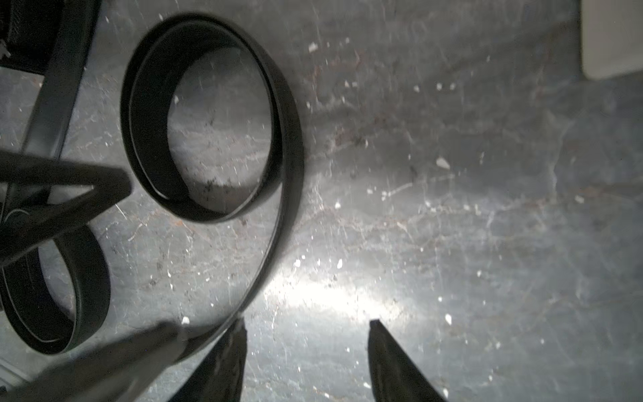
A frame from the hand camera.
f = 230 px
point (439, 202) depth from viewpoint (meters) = 0.157
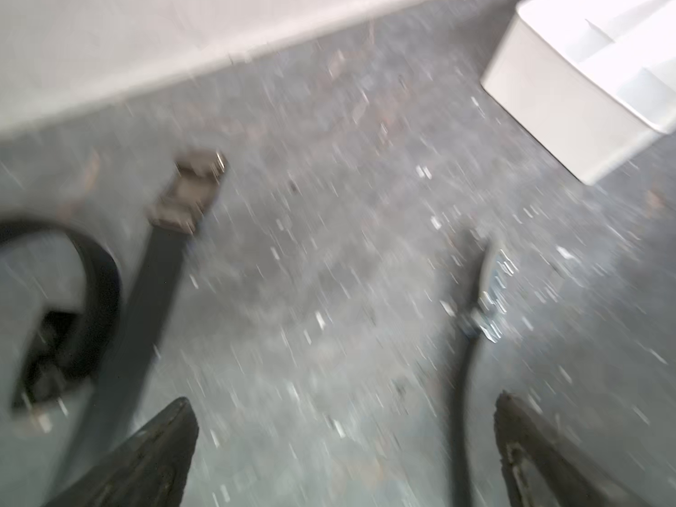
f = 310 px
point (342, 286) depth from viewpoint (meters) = 0.270
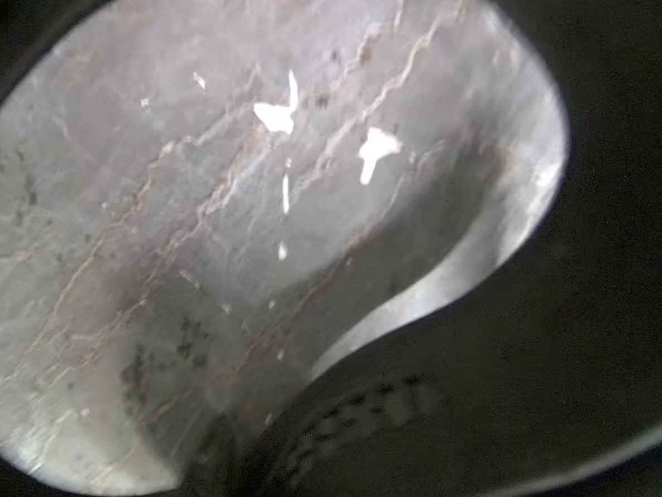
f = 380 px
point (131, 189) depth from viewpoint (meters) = 0.085
